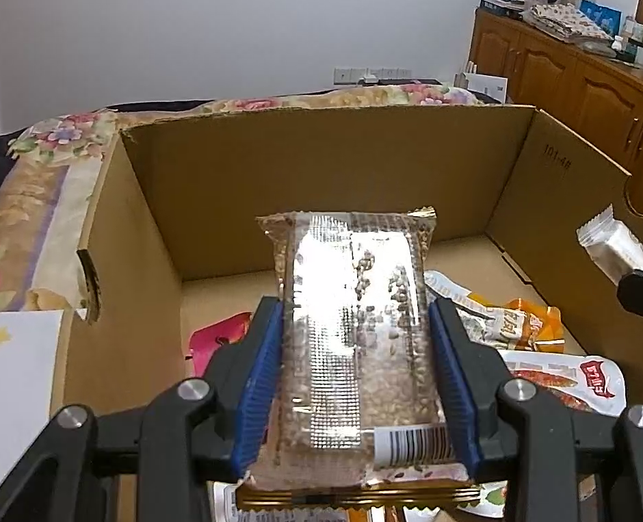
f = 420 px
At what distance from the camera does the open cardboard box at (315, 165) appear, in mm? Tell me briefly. It's roughly 264 mm from the lens.
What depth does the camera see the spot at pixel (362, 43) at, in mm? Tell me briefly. About 1828 mm.
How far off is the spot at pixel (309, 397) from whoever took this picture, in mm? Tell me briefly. I'd estimate 102 mm.
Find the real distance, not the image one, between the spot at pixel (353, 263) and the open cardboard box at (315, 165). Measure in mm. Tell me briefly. Just about 154 mm.
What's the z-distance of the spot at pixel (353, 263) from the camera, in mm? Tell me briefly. That's 123 mm.
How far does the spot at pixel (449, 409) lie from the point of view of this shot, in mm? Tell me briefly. 87 mm.
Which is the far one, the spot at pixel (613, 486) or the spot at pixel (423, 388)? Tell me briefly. The spot at pixel (423, 388), it's more distant.
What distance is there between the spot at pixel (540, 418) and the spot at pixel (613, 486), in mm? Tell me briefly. I get 22 mm.
